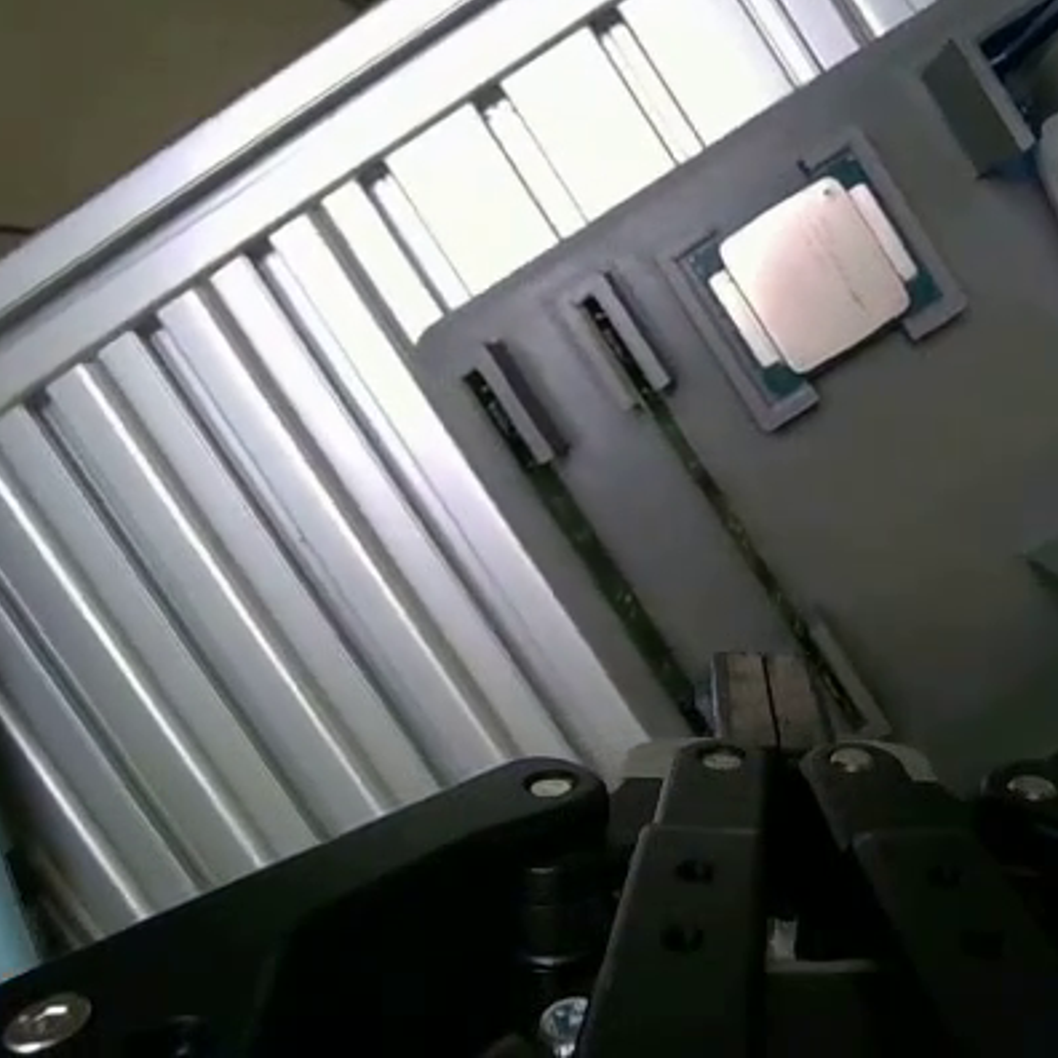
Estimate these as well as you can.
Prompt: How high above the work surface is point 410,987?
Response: about 8.4 inches

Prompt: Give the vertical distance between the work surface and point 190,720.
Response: about 0.0 inches

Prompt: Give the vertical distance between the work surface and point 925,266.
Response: about 0.7 inches

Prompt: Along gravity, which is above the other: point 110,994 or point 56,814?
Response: point 110,994

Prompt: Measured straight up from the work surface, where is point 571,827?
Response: about 7.9 inches

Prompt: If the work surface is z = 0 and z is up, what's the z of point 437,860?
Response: about 8.3 inches

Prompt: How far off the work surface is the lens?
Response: about 11.9 inches

